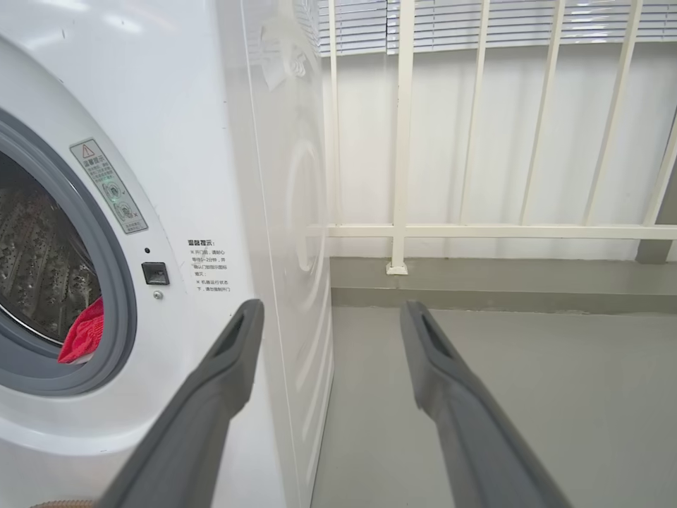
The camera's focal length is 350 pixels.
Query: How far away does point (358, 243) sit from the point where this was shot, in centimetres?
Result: The camera is 138.1 centimeters from point (358, 243).
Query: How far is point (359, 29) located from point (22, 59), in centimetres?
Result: Approximately 109.4 centimeters.
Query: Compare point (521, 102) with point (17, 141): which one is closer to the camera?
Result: Point (17, 141), by the look of it.
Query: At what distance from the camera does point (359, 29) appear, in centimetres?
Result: Looks like 113.8 centimeters.
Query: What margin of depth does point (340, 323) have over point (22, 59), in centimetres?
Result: It's 85.2 centimeters farther away.
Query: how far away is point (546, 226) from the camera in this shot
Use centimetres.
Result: Around 118.9 centimeters.
